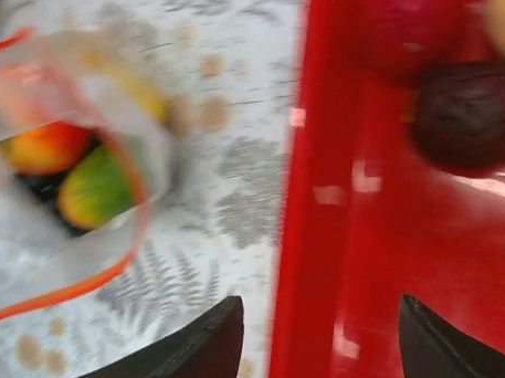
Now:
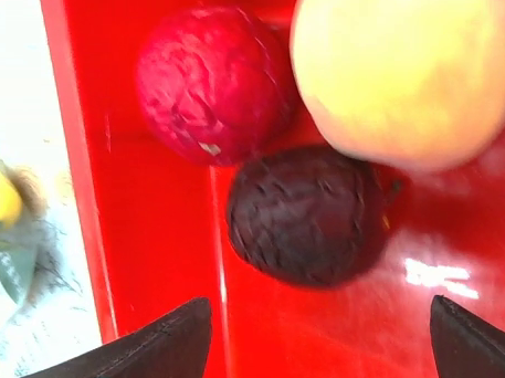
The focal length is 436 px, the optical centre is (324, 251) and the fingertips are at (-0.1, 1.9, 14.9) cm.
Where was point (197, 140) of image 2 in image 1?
[401, 40]
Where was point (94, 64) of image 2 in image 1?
out of view
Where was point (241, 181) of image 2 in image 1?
[430, 78]
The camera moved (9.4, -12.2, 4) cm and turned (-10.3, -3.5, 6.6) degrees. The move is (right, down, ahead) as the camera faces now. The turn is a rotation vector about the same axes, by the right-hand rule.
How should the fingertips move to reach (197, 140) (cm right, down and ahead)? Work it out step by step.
Match in image 1: (401, 40)
Lens distortion: small
With the camera's turn undone = (401, 40) rotated by (10.3, 3.5, -6.6) degrees = (407, -81)
Parallax in y = -81 - 140 = -221 px
Pixels from centre = -81 - 251 = -332 px
Depth = (focal length * move down - pixels from centre * move ahead) / parallax = (436 * (-12.2) - (-332) * 4) / (-221) = (-5319.2 - (-1328)) / (-221) = -3991.2 / (-221) = 18.1 cm
Right of the camera = (x - centre x) * depth / focal length = (197 - 324) * 18.1 / 436 = -5.3 cm
Down from the camera = (y - centre y) * depth / focal length = (140 - 251) * 18.1 / 436 = -4.6 cm
From the fingertips = (right, down, depth) - fingertips = (-5.3, -4.6, 18.1) - (-0.1, 1.9, 14.9) = (-5.2, -6.5, 3.2) cm
Between the fingers? no
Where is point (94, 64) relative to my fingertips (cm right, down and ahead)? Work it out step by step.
Match in image 1: out of view, so can't triangulate
Depth by eye ~ 17.5 cm
Right of the camera ~ -9.4 cm
Down from the camera ~ -7.6 cm
From the fingertips = (right, down, depth) - fingertips = (-9.4, -7.6, 17.5) - (-0.1, 1.9, 14.9) = (-9.3, -9.5, 2.6) cm
Between the fingers? no
